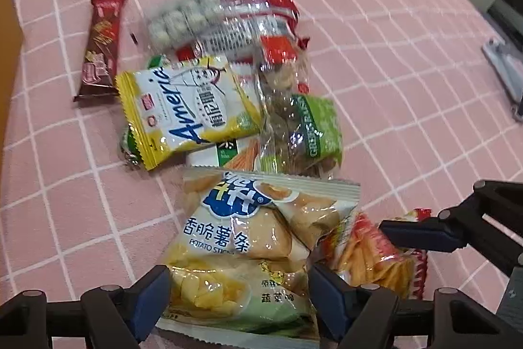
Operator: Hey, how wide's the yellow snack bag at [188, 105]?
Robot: 80mm
